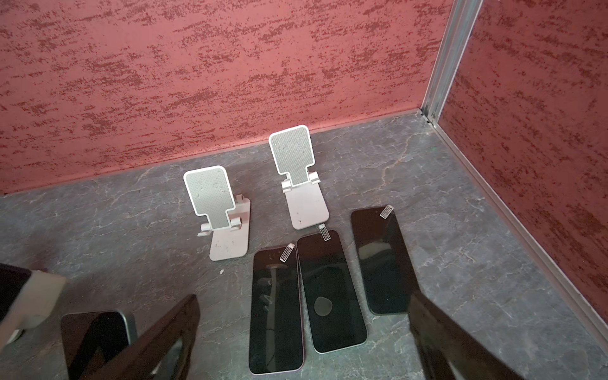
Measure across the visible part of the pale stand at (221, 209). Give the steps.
True size ≈ 14.5 cm
Opposite edges: (211, 166), (233, 257)
Size in pixels = √((233 - 211)² + (257 - 166)²) = 94 px
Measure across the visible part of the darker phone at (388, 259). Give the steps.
True size ≈ 7.2 cm
Opposite edges: (360, 265), (409, 255)
Size in pixels = √((409 - 360)² + (265 - 255)²) = 50 px
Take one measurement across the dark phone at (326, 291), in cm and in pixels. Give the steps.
True size ≈ 6.9 cm
Opposite edges: (305, 297), (353, 285)
Size in pixels = √((353 - 305)² + (297 - 285)²) = 49 px
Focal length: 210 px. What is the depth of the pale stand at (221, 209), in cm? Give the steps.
Depth = focal length × true size / size in pixels = 210 × 14.5 / 94 = 32.4 cm
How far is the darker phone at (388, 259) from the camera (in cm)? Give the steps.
Depth = focal length × true size / size in pixels = 210 × 7.2 / 50 = 30.2 cm
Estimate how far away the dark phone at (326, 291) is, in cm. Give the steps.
Depth = focal length × true size / size in pixels = 210 × 6.9 / 49 = 29.6 cm
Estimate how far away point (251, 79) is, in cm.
44.0
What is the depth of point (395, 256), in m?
0.315
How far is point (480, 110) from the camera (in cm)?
41.1
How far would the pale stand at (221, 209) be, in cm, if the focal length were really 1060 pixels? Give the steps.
Depth = focal length × true size / size in pixels = 1060 × 14.5 / 94 = 163.5 cm
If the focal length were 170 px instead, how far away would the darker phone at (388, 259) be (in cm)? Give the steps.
Depth = focal length × true size / size in pixels = 170 × 7.2 / 50 = 24.5 cm
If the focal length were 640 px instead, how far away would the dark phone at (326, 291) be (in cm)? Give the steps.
Depth = focal length × true size / size in pixels = 640 × 6.9 / 49 = 90.1 cm
